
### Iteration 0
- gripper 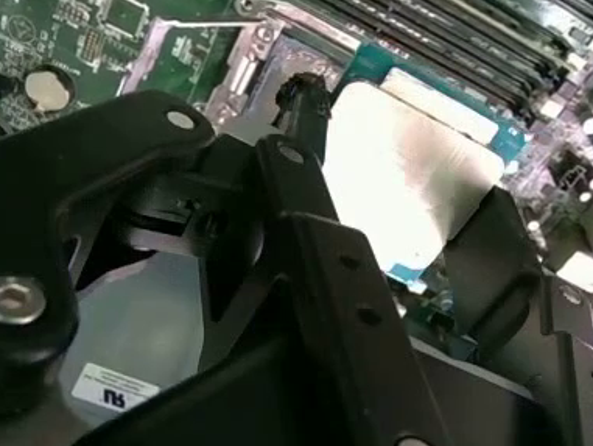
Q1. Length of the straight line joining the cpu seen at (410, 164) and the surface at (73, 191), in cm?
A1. 8.4

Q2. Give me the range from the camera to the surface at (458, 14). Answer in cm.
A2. 25.2

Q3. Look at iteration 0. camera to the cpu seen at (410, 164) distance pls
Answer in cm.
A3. 14.6

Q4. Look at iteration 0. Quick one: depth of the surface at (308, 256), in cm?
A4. 8.6


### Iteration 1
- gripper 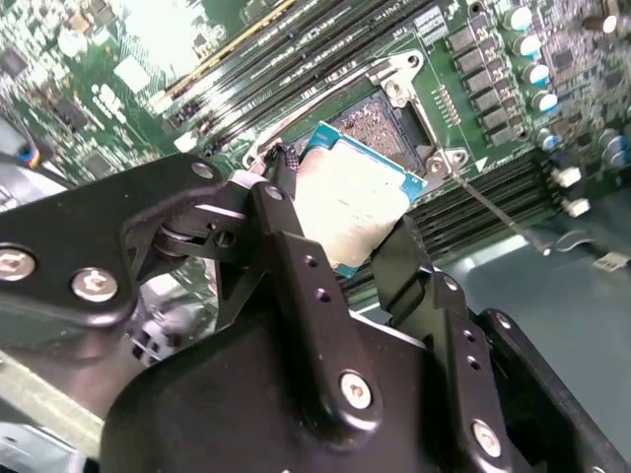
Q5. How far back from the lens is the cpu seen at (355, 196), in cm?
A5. 14.6

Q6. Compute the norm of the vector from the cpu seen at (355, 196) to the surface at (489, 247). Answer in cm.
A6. 12.7

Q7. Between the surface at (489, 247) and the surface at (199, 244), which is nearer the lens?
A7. surface at (199, 244)

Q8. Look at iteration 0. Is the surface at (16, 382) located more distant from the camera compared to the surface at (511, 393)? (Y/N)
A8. N

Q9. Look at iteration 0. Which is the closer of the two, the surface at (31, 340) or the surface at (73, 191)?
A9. surface at (31, 340)

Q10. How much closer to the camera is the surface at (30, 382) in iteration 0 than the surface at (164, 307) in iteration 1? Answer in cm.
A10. 23.0

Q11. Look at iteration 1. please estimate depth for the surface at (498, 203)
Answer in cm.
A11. 21.6

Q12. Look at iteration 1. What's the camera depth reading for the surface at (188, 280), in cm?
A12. 26.0

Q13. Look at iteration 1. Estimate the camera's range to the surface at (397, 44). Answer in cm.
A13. 17.6

